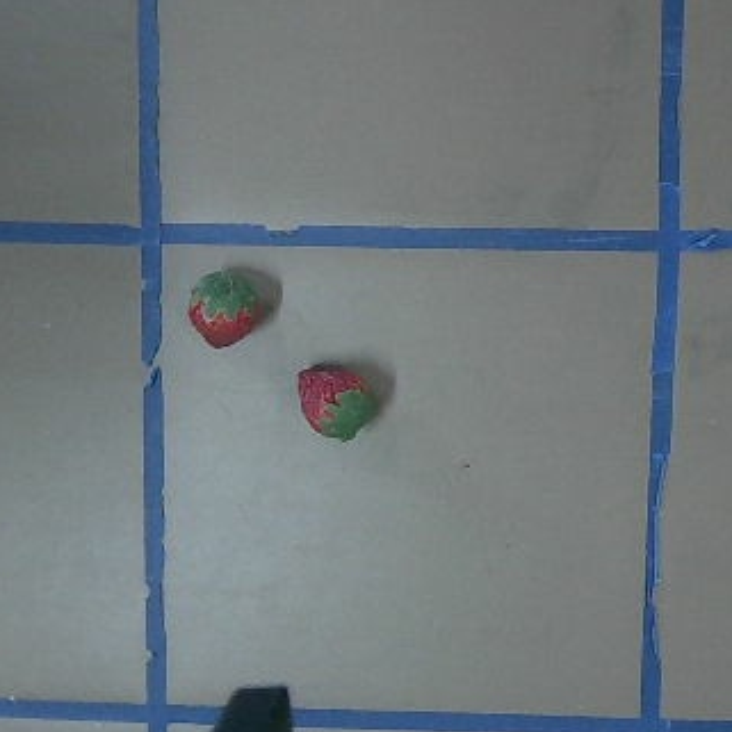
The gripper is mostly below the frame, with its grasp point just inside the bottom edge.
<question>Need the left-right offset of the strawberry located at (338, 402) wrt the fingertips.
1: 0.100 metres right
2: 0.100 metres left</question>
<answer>2</answer>
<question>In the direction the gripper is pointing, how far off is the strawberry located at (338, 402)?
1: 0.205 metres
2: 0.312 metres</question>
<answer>2</answer>
